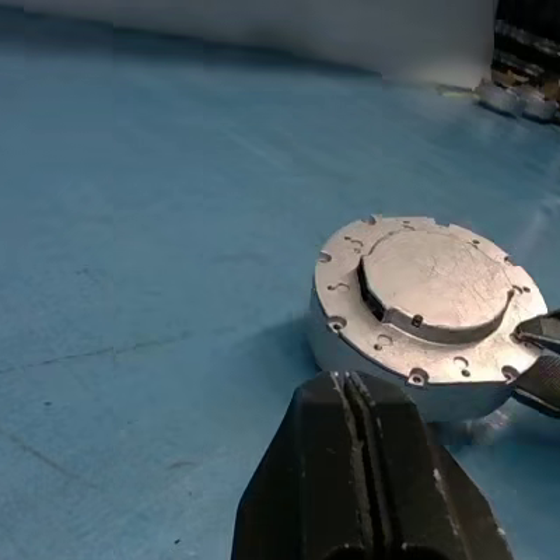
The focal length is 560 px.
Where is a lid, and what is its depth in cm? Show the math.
Location: (431, 283)
Edges: (317, 261), (531, 365)
Apparent size = √((531 − 317)² + (365 − 261)²) = 238 px
Actual size ≈ 8.8 cm
Distance = focal length × actual size / apparent size = 560 × 8.8 / 238 = 20.7 cm
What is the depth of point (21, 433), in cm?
16.1
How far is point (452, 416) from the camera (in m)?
0.203
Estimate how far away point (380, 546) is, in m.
0.062
